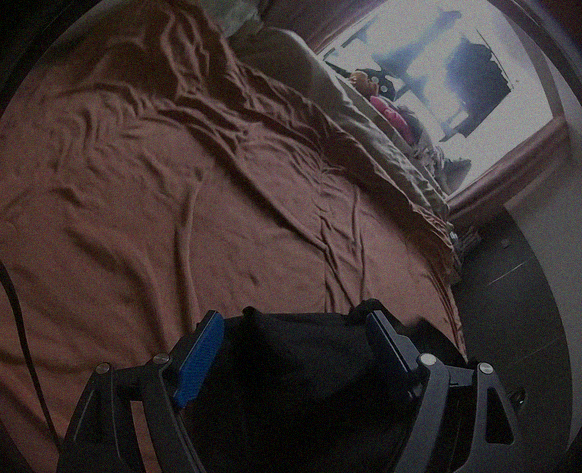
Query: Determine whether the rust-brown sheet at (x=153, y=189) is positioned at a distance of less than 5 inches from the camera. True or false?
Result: false
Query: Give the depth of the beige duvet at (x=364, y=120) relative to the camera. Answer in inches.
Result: The camera is separated from the beige duvet at (x=364, y=120) by 34 inches.
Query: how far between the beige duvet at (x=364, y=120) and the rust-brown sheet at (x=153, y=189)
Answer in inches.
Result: Between the beige duvet at (x=364, y=120) and the rust-brown sheet at (x=153, y=189), the distance is 38 inches.
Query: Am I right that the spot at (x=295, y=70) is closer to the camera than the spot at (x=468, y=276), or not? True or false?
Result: true
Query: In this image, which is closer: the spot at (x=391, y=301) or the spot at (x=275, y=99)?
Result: Measured from the camera, the closer of the spot at (x=391, y=301) and the spot at (x=275, y=99) is the spot at (x=391, y=301).
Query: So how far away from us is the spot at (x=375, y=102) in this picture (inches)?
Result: The camera depth at the spot at (x=375, y=102) is 51 inches.
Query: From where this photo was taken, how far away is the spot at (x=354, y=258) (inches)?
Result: In this image, the depth of the spot at (x=354, y=258) is roughly 17 inches.
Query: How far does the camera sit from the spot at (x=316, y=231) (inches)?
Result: The depth of the spot at (x=316, y=231) is 16 inches.
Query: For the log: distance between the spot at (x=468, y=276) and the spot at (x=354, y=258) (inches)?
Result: Going straight from the spot at (x=468, y=276) to the spot at (x=354, y=258) covers 69 inches.
